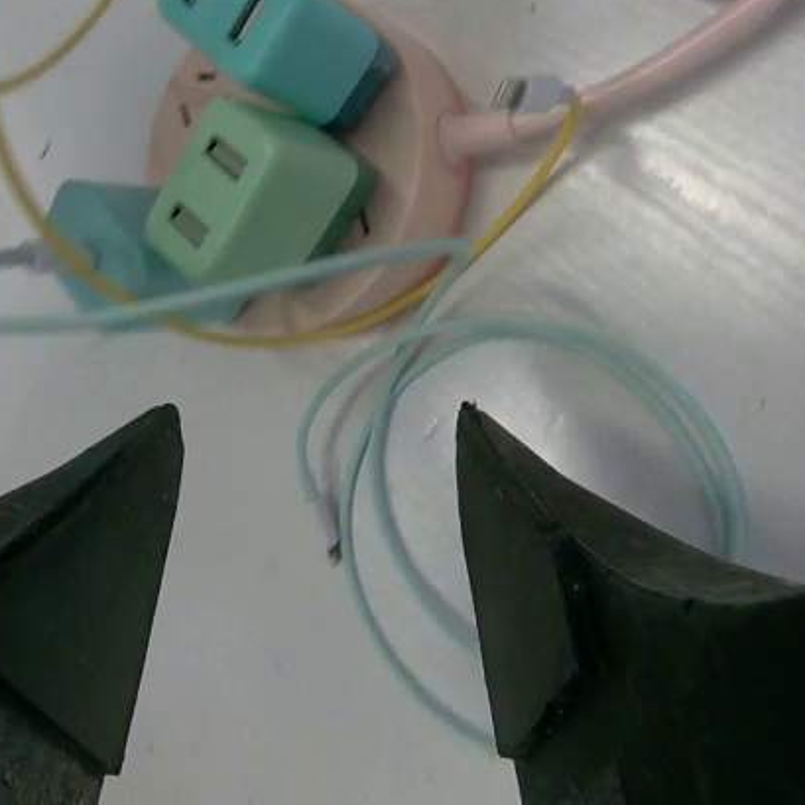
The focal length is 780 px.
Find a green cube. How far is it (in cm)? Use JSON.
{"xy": [262, 193], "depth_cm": 17.0}
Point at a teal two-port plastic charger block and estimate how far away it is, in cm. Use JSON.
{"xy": [101, 215], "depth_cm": 19.6}
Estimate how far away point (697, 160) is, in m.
0.19
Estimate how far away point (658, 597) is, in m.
0.06
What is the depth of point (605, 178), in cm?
19.8
